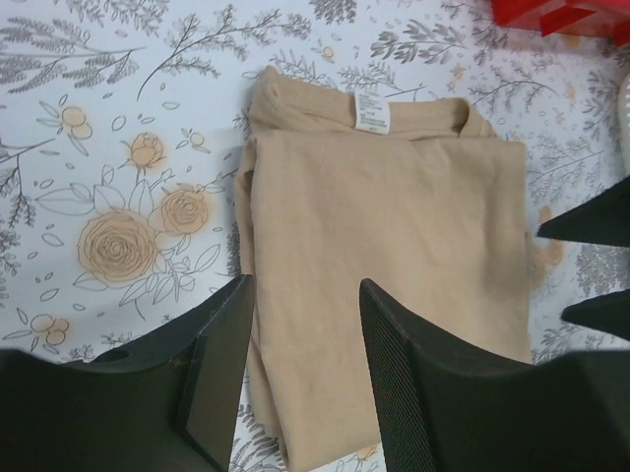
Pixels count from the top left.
As for the point at (444, 311) and the point at (137, 262), the farther away is the point at (444, 311).
The point at (580, 290) appears at a camera distance of 41.5 centimetres.
The z-distance from the camera to the point at (278, 403) is 22.5 centimetres.
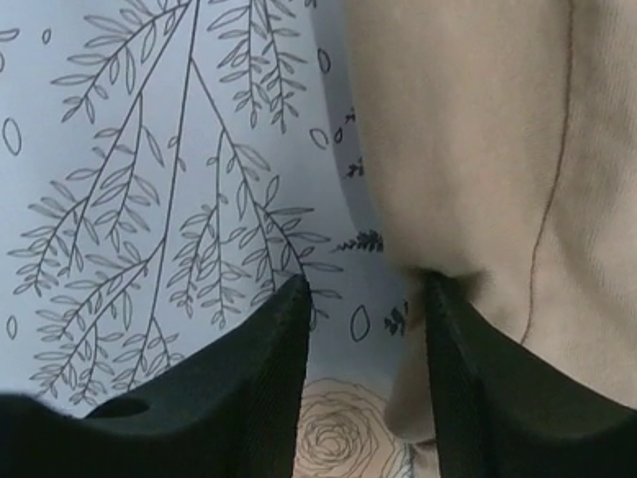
As for the point at (511, 380) and the point at (598, 234), the farther away is the point at (598, 234).
The point at (402, 418) appears at a camera distance of 15.7 centimetres.
The z-distance from the camera to the point at (207, 359) is 9.6 centimetres.
